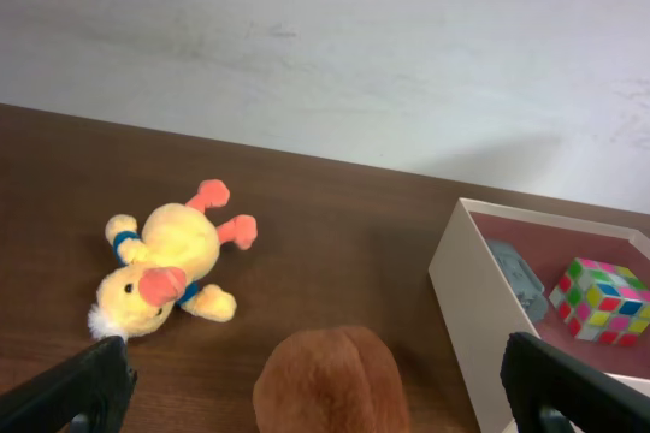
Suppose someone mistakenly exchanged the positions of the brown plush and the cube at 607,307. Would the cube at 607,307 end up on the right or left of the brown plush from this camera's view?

Left.

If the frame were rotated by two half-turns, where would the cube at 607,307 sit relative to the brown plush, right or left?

Right.

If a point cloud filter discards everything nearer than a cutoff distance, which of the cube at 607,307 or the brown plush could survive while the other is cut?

The cube.

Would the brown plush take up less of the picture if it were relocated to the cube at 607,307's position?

Yes.

